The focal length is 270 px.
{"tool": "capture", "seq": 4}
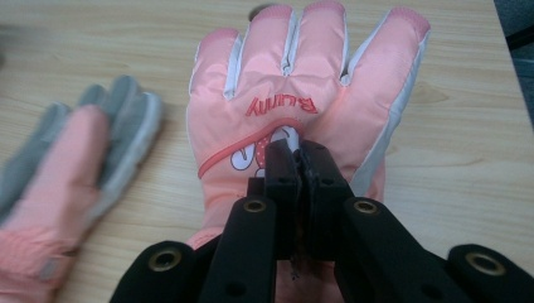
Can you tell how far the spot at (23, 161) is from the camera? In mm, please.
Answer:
205
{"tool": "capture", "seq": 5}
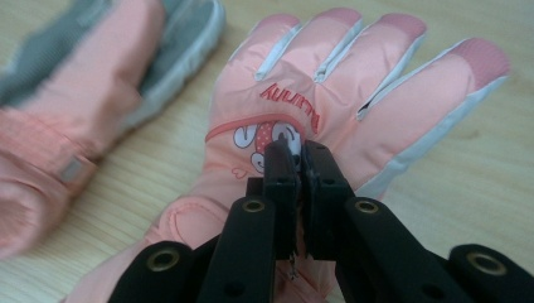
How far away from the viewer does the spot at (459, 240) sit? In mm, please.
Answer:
165
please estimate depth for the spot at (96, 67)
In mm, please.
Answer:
143
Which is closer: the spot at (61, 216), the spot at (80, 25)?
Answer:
spot at (61, 216)
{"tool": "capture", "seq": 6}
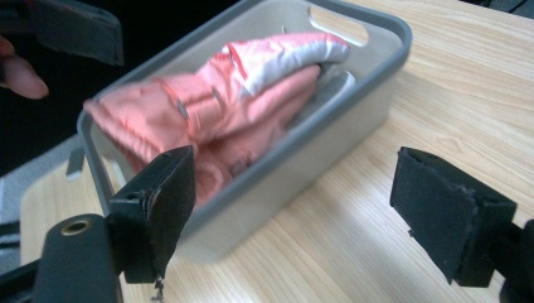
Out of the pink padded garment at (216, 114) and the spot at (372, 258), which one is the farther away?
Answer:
spot at (372, 258)
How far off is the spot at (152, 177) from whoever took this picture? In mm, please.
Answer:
67
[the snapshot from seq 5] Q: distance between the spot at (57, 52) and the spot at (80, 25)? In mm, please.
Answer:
29
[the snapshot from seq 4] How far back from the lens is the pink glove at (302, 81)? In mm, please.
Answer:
119
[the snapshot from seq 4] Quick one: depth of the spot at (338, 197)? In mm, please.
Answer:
76
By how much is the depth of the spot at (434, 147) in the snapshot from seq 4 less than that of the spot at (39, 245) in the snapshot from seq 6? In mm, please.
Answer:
76
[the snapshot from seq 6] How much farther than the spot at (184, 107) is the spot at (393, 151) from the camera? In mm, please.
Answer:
94
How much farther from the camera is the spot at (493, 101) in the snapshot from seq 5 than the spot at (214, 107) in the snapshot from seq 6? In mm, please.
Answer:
44
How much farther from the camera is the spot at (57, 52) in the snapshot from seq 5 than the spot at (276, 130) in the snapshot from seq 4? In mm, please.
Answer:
47
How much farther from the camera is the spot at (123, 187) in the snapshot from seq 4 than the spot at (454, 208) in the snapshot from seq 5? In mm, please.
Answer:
43
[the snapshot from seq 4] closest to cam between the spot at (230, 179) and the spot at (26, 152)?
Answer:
spot at (230, 179)
